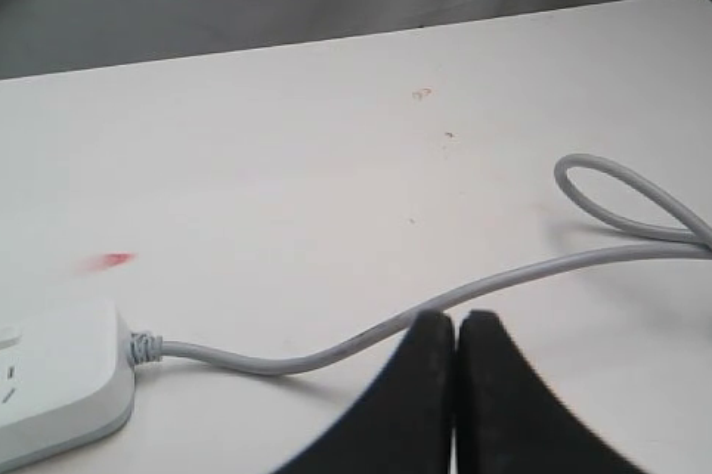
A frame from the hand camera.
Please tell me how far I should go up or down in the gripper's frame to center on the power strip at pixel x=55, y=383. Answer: Down: 11.3 centimeters.
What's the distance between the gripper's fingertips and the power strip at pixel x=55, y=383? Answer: 26.3 centimeters.
